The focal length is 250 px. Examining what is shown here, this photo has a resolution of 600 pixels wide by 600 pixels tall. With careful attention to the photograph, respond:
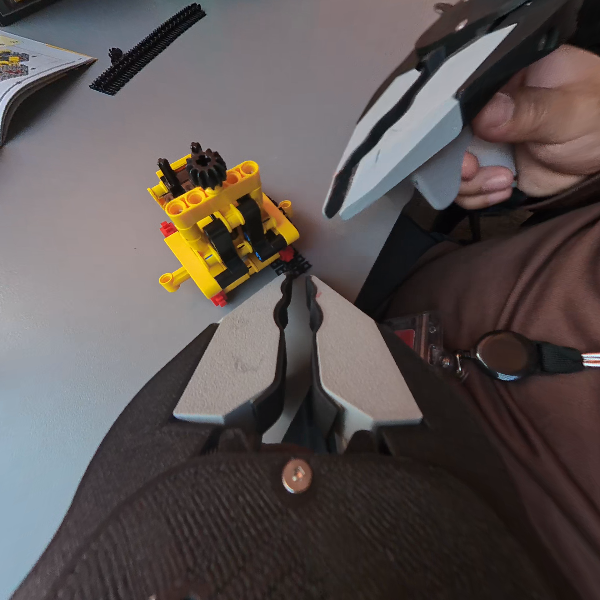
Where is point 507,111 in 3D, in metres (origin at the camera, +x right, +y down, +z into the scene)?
(0.104, -0.094, 0.126)

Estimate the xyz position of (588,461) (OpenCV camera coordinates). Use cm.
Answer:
(15.1, 8.4, 13.2)

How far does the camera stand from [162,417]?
0.06 metres

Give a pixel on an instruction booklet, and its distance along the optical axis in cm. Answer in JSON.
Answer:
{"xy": [29, 74], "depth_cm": 19.1}

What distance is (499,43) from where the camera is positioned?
105mm

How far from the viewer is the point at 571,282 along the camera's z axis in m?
0.16

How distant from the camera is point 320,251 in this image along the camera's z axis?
17.2 cm

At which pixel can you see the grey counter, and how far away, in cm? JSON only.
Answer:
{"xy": [81, 324], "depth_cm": 14.1}

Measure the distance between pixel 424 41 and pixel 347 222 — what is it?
11.0 cm

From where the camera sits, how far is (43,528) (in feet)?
0.36

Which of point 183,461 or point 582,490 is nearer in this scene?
point 183,461

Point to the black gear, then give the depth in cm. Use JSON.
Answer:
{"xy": [206, 168], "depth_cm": 8.4}

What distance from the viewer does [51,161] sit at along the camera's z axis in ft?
0.59

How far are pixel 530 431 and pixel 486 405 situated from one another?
22mm

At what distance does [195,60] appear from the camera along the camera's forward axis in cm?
23.5

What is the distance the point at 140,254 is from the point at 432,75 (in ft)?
0.62

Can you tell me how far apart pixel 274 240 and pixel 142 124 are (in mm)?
174

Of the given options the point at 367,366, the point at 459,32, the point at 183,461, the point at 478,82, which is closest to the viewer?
the point at 183,461

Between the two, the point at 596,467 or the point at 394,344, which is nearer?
the point at 394,344

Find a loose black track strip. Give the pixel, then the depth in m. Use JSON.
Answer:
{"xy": [147, 48], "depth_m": 0.231}

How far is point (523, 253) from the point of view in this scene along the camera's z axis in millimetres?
195
